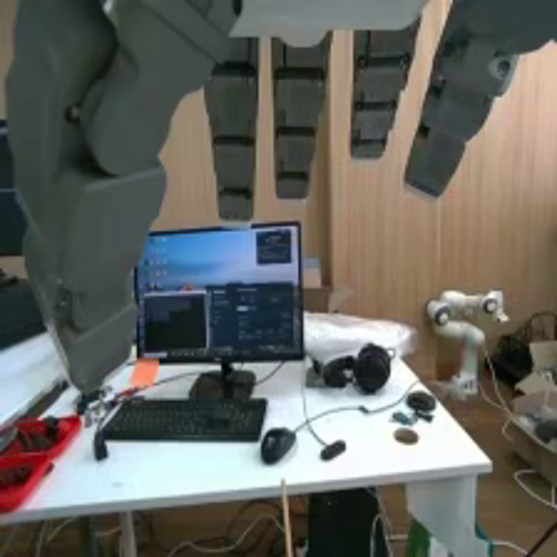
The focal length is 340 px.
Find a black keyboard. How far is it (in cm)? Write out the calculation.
Pixel: (135, 418)
Opposite edges: (113, 418), (262, 422)
Size in the image = √((262 - 113)² + (422 - 418)²) = 149 px
Real size ≈ 42.2 cm
Distance from the camera = focal length · real size / size in the image = 340 · 42.2 / 149 = 96.3 cm
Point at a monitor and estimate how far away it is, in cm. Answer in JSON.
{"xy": [225, 297], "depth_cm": 105.6}
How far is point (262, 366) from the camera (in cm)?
123.1
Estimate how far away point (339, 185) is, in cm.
247.6
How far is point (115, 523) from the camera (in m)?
1.563
